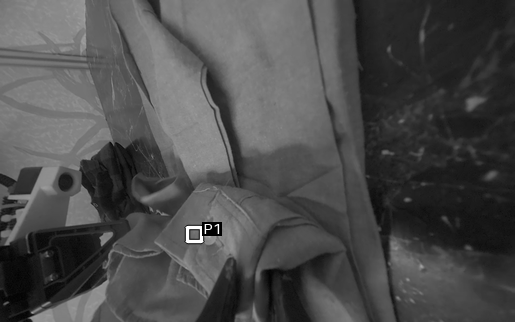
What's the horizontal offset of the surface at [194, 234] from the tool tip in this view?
3.4 centimetres to the left.
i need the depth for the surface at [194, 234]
Around 11.5 centimetres.
